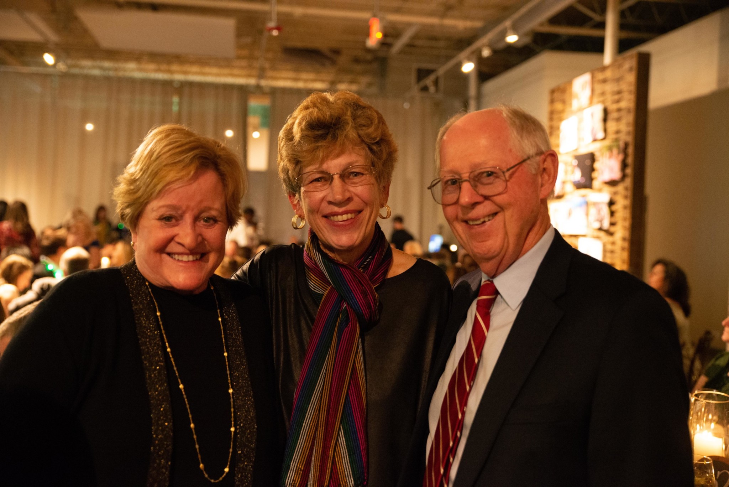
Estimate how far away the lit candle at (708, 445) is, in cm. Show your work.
Opposite edges: (693, 443), (723, 443)
Physical size ≈ 10.6 cm
Size in pixels = 723 - 693 = 30 px
Focal length ≈ 600 px
Depth = focal length × physical size / size in pixels = 600 × 10.6 / 30 = 212.0 cm
